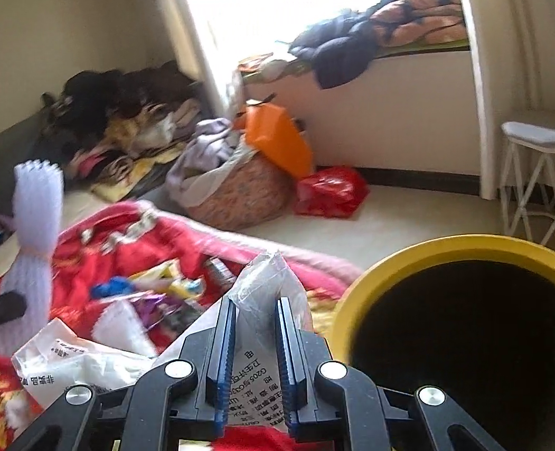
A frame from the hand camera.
Pick the nearer of the spot at (93, 346) and the spot at (287, 442). Reply in plain English.
Answer:
In the depth comparison of the spot at (93, 346) and the spot at (287, 442), the closer one is the spot at (93, 346).
How far is the spot at (287, 442) located from the spot at (349, 191)? No need to be exact. Reply in plain English.
Answer:
The real-world distance between the spot at (287, 442) and the spot at (349, 191) is approximately 1.33 m.
Is the camera more than 0.7 m away from the spot at (415, 371)? (Y/N)
Answer:
N
I want to know how far the spot at (22, 47) is from the camera. No need to be exact. Reply in plain English.
Answer:
The z-distance from the camera to the spot at (22, 47) is 1.59 m.
